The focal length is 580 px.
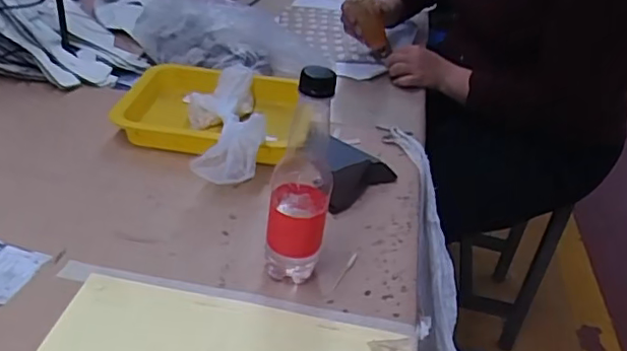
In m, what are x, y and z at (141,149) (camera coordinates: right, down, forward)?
(-0.219, -0.033, 0.741)

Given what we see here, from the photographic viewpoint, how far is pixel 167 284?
55.7 cm

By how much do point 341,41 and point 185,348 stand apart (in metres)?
0.88

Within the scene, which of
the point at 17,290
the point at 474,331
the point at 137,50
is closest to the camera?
the point at 17,290

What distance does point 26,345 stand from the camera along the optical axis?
49.0cm

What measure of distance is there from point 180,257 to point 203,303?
72mm

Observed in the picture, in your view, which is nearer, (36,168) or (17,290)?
(17,290)

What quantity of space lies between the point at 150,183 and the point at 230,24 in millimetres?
363

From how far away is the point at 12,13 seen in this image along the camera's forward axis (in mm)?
847

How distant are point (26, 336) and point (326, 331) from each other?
261mm

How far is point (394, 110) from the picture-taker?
3.290ft

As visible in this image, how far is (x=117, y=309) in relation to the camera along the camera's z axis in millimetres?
524

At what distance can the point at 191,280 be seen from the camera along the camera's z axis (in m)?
0.57

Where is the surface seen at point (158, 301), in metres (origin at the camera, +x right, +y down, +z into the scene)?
(-0.144, 0.117, 0.538)

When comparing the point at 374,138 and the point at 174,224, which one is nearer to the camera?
the point at 174,224

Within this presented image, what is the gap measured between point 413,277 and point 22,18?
0.68 m

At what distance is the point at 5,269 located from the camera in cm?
55.2

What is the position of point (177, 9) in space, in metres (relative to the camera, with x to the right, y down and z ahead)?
(-0.233, -0.284, 0.994)

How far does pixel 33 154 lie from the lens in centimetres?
70.0

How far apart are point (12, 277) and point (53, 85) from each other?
0.38 m

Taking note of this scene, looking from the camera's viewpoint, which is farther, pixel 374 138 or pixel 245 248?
pixel 374 138

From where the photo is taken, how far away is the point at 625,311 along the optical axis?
2.28m

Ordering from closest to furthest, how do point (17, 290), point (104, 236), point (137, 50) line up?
1. point (17, 290)
2. point (104, 236)
3. point (137, 50)
